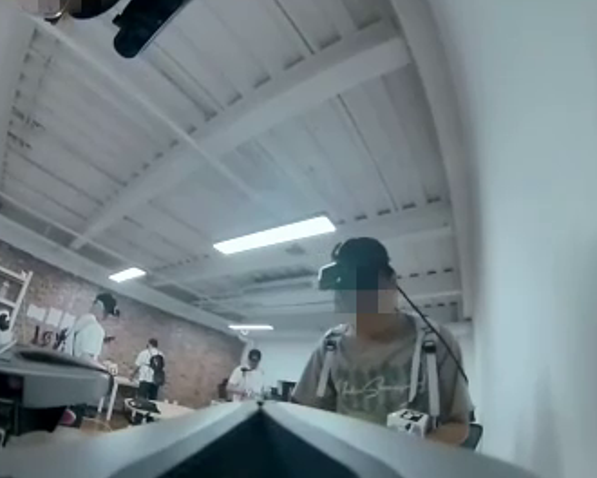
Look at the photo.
How much distance separates the camera from the point at (180, 95)?
I'd estimate 190 centimeters.
Need depth of the point at (433, 171) from the camera.
244 centimeters, roughly.
What's the distance to the point at (362, 142) from the camera position?
It's 224 centimeters away.
Give me the depth of the point at (241, 446).
8 centimeters or so.
What's the distance to the point at (161, 80) from the camera position?
178 centimeters.
Say the depth of the point at (281, 138).
226 centimeters, roughly.
Checking: how far is the point at (362, 142) from the point at (161, 80)?
They're about 166 centimeters apart.
